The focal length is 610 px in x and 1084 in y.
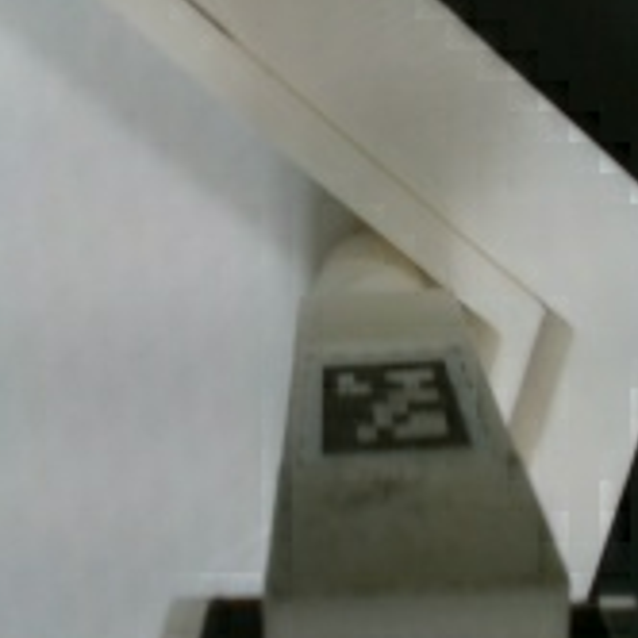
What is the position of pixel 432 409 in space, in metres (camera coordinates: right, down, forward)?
(0.015, 0.007, 0.081)

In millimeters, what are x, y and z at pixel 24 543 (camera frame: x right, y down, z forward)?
(-72, 31, 156)

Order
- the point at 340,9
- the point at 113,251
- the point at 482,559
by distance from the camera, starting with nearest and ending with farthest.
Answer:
the point at 482,559, the point at 340,9, the point at 113,251

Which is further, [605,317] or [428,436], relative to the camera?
[605,317]

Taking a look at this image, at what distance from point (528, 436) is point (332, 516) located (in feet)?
0.242

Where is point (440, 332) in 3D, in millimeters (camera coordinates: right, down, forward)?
(19, 1, 96)

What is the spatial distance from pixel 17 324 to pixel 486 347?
0.355ft

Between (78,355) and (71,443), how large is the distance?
13 mm

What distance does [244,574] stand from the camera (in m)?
0.158

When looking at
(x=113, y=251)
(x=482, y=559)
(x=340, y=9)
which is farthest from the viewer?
(x=113, y=251)

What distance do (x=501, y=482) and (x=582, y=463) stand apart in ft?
0.222

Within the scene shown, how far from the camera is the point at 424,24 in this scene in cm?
11.3

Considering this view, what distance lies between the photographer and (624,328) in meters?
0.122

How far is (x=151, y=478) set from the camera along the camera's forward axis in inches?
6.08

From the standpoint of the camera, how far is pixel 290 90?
0.115 m

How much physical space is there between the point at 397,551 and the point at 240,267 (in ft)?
0.298

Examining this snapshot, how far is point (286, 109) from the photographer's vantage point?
0.115 meters

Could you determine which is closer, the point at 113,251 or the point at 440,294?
the point at 440,294

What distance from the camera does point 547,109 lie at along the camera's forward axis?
0.115 metres

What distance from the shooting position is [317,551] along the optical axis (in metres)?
0.063

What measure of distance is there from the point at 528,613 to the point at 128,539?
0.120 m

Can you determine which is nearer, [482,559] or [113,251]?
[482,559]

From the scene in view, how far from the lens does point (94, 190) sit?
144 millimetres
